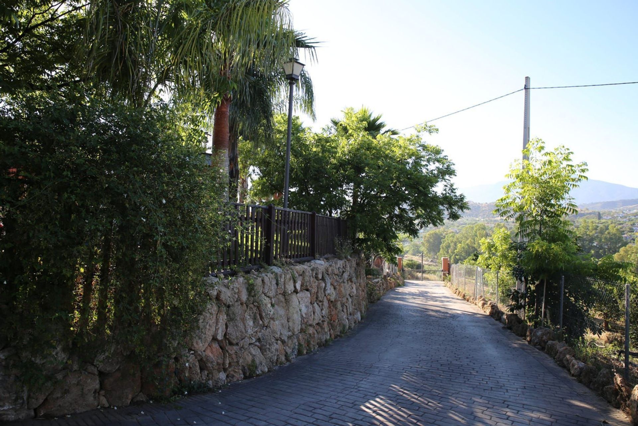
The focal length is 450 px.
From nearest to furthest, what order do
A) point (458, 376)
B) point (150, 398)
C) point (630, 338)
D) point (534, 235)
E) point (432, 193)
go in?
1. point (150, 398)
2. point (458, 376)
3. point (630, 338)
4. point (534, 235)
5. point (432, 193)

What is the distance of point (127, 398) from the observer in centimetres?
486

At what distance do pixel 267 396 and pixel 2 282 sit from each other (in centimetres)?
325

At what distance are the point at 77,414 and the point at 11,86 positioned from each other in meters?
3.89

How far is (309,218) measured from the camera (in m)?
11.2

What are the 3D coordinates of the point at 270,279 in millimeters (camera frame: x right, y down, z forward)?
(-835, 1143, 7770)

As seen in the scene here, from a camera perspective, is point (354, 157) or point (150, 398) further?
point (354, 157)

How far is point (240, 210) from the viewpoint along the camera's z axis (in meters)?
6.90

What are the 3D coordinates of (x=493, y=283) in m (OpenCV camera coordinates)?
(6.90, 2.77, 17.94)

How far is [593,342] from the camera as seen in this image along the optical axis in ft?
29.1

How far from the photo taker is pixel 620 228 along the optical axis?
62.4 meters

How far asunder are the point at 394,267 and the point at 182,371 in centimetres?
3384

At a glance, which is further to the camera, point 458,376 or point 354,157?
point 354,157

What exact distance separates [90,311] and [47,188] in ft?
4.31

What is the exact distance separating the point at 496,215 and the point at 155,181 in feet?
36.2

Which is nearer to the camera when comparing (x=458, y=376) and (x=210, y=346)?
(x=210, y=346)

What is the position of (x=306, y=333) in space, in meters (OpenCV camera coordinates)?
(-0.25, 2.41, 9.08)

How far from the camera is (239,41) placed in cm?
597

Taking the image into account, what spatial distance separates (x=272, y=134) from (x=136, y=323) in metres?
9.34

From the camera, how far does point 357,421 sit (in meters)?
5.01

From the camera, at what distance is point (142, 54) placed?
6.21 metres

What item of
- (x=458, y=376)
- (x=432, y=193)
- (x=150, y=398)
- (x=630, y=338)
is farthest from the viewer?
(x=432, y=193)

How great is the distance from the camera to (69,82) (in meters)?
6.48
